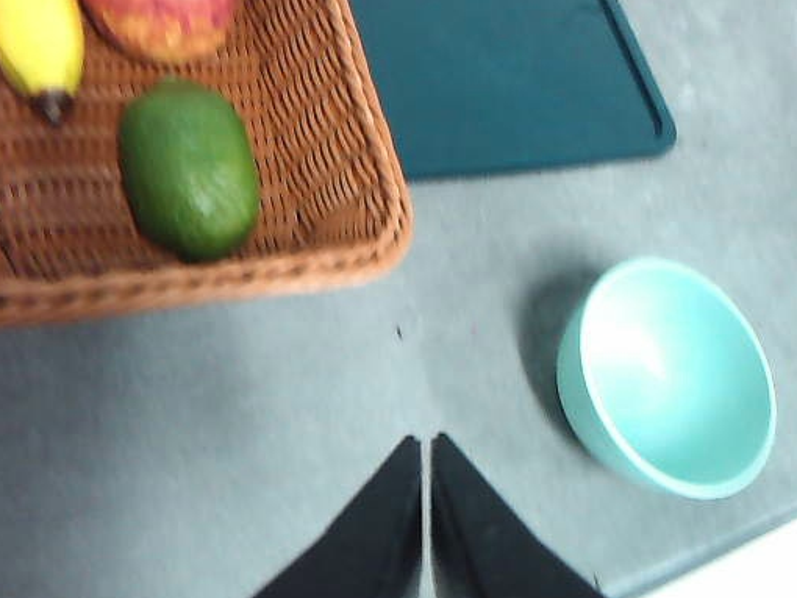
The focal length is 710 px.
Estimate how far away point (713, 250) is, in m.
0.49
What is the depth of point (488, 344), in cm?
38.3
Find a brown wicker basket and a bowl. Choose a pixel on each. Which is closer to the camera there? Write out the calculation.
Brown wicker basket: at (28, 236), depth ≈ 30.0 cm
Bowl: at (663, 370), depth ≈ 42.3 cm
Compare the depths: 30.0 < 42.3
Closer to the camera: brown wicker basket
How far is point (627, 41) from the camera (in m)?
0.53
